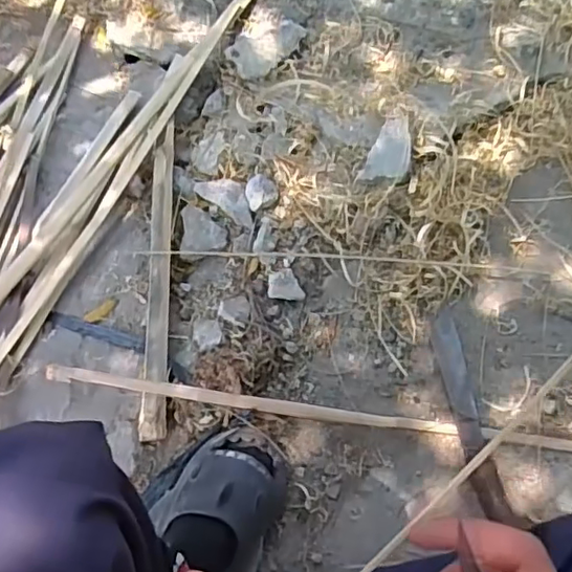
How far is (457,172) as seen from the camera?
1.003m

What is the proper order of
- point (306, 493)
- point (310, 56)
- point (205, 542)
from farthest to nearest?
point (310, 56) > point (306, 493) > point (205, 542)

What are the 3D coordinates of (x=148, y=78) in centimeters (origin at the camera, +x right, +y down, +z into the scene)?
(-27.8, -42.0, 121.5)

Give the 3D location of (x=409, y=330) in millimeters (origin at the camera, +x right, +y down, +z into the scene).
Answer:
(192, 70, 940)

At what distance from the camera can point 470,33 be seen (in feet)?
3.622

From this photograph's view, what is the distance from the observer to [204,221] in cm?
100.6

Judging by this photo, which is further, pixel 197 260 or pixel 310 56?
pixel 310 56

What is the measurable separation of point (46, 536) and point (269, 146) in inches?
33.96

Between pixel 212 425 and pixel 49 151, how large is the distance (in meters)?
0.640

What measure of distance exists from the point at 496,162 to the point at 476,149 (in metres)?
0.042

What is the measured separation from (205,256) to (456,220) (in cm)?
41.7

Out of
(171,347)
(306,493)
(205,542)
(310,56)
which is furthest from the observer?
(310,56)

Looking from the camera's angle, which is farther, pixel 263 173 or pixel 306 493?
pixel 263 173

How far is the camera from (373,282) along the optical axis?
96.2 cm

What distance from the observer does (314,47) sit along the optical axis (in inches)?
44.73

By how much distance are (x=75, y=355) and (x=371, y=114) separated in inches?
24.78

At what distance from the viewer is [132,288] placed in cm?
98.7

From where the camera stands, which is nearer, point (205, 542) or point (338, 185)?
point (205, 542)

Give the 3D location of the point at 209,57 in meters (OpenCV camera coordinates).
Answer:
(-0.145, -0.430, 1.130)

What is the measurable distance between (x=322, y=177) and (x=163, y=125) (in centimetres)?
29.8

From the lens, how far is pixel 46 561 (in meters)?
0.289

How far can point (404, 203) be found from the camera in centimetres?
100.3

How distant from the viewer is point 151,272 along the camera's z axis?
96.9 cm
